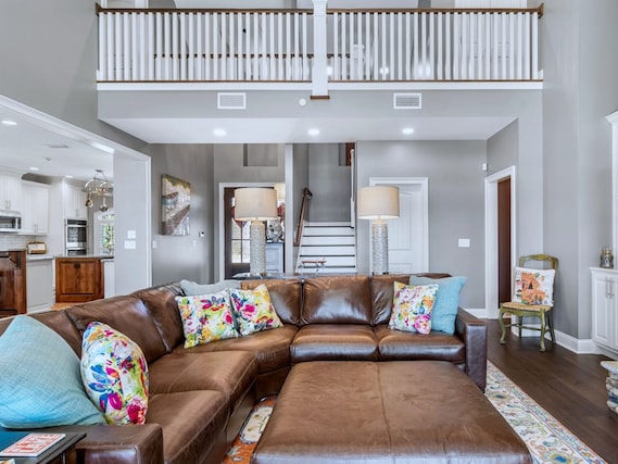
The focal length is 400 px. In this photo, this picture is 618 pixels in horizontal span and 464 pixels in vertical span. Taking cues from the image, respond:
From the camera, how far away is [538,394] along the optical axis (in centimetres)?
291

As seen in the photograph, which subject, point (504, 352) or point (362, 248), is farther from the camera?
point (362, 248)

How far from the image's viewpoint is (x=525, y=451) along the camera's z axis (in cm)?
144

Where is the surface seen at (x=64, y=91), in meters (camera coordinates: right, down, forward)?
(-2.53, -1.45, 4.17)

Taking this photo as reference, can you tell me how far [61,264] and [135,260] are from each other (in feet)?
6.99

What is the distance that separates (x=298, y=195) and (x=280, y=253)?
197cm

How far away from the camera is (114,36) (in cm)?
488

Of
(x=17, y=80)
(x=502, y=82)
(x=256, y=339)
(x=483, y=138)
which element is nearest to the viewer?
(x=256, y=339)

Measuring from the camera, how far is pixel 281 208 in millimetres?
9254

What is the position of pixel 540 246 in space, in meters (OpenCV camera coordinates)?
(2.73, 0.17, 4.60)

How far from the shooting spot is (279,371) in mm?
2882

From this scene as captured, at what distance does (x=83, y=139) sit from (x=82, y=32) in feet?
3.90

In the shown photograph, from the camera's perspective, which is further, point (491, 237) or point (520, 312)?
point (491, 237)

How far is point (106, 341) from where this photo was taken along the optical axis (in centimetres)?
161

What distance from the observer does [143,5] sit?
5563 mm

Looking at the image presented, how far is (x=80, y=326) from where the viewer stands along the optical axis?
2.06 m

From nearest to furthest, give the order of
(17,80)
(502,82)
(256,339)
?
(256,339)
(17,80)
(502,82)

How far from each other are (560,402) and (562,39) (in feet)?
12.2

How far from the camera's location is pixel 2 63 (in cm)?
338

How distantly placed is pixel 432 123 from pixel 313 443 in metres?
4.32

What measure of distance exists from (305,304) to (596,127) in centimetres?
341

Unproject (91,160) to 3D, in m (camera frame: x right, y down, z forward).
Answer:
(-3.77, -1.25, 6.98)

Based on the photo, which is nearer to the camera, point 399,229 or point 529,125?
point 529,125
